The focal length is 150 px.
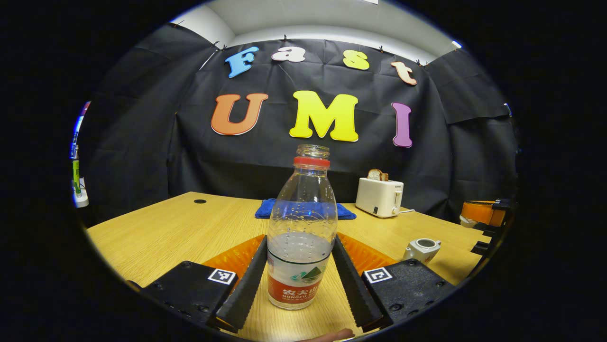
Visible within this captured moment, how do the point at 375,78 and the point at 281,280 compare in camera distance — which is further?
the point at 375,78

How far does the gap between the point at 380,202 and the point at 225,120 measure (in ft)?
2.52

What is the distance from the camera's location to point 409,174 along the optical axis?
663 millimetres

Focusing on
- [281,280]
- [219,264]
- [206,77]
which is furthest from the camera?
[206,77]

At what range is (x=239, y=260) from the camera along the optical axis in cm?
9.0

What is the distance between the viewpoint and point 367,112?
25.16 inches

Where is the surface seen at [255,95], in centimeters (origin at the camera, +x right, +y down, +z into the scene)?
(-23.6, -43.5, 63.0)

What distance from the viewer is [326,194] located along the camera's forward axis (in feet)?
0.38

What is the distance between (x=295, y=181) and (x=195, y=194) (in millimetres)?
646

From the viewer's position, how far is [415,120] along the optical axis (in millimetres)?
620

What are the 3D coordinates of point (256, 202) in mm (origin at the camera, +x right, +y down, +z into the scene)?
(-185, 134, 568)

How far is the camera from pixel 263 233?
0.32 metres

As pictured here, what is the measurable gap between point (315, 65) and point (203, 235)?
3.197ft

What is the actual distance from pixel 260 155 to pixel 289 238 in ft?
1.81

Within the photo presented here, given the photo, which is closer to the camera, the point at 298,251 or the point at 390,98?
the point at 298,251

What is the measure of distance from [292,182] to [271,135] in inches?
21.65

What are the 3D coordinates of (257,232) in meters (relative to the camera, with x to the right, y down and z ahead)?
(-0.109, 0.162, 0.323)

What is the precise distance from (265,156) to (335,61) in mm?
766

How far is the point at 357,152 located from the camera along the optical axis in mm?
639

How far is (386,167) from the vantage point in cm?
65.7

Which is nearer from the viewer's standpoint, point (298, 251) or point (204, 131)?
point (298, 251)

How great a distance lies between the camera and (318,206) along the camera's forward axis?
108 mm

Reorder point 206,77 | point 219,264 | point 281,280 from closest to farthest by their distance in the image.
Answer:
point 219,264
point 281,280
point 206,77
